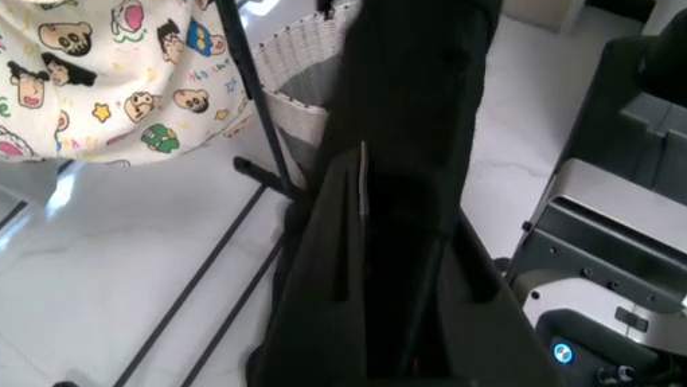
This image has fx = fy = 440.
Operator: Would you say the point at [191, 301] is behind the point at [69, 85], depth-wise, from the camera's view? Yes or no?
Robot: yes
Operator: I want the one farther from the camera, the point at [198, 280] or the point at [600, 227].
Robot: the point at [198, 280]
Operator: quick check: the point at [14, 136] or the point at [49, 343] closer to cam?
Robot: the point at [14, 136]
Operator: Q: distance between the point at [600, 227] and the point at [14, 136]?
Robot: approximately 26.2 in
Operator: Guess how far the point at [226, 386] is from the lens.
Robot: approximately 41.3 in
